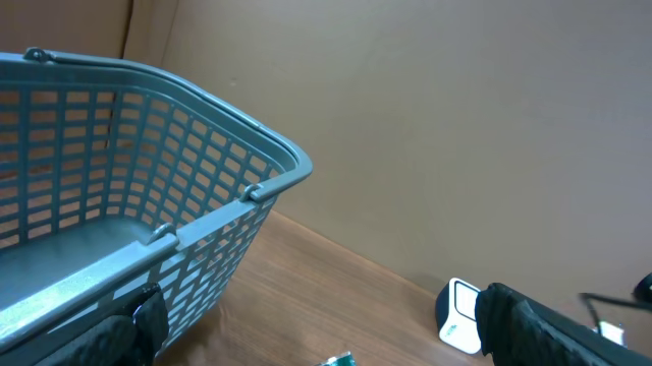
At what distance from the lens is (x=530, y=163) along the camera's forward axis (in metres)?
0.67

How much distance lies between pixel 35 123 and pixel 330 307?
0.51m

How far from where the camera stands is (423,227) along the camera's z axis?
76.1 centimetres

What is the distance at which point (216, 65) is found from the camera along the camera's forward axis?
739 millimetres

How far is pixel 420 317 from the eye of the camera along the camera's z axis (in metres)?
0.70

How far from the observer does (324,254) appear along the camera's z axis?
75.6 centimetres

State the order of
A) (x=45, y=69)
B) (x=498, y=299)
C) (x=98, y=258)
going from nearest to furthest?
(x=498, y=299)
(x=45, y=69)
(x=98, y=258)

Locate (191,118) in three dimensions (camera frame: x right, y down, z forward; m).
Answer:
(-0.198, -0.098, 0.485)

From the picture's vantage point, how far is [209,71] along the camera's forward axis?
2.454 ft

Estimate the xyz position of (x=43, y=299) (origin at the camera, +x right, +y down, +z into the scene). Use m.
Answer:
(-0.116, 0.047, 0.134)

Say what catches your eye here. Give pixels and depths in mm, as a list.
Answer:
- scanner (459, 315): 659 mm

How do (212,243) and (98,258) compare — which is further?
(98,258)

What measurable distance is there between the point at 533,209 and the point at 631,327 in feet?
1.21

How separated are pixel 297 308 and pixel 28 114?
0.46 metres

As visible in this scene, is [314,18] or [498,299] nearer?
[498,299]

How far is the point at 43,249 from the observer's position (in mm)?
430

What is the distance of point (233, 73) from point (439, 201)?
54.1 centimetres

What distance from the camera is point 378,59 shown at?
66.5 centimetres
